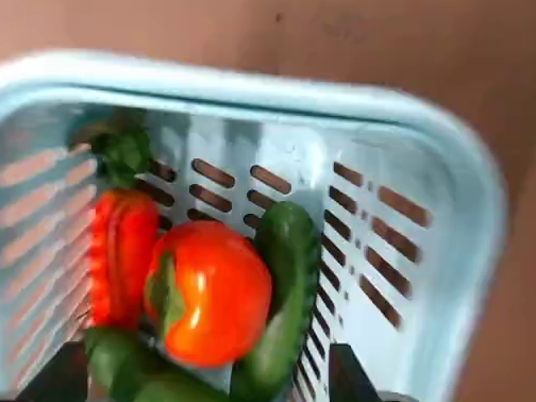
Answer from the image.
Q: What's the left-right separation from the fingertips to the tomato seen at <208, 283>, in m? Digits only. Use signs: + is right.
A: -0.005
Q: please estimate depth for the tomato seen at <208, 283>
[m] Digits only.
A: 0.229
